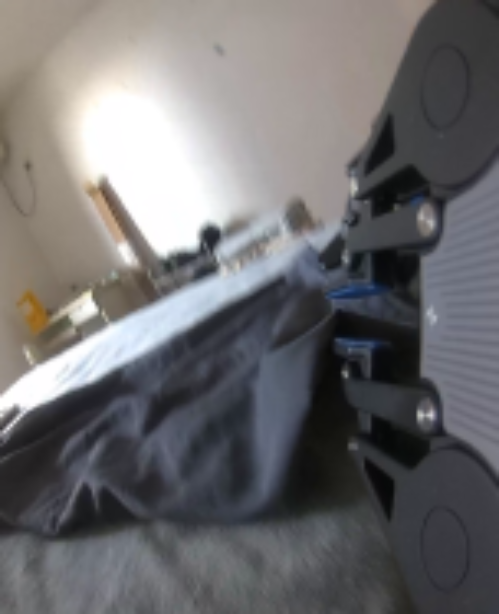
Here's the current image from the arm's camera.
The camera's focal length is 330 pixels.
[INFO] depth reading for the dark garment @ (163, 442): 19.8 cm.
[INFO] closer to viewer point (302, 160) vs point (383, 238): Point (383, 238).
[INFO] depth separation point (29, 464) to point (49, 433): 5.3 cm.
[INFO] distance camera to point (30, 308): 199.4 cm.
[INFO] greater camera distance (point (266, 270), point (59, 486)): Point (266, 270).
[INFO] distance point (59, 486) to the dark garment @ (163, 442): 11.5 cm.
